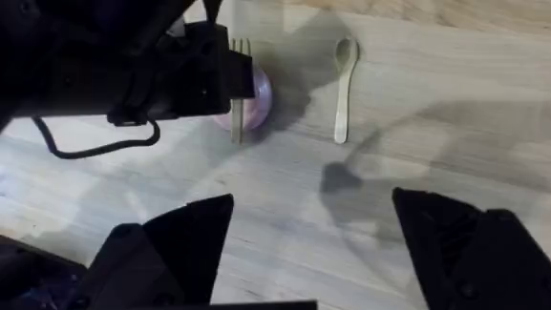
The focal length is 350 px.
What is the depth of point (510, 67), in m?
0.329
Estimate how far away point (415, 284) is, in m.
0.375
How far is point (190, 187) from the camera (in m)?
0.431
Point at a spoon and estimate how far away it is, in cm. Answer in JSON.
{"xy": [346, 84], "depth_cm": 36.5}
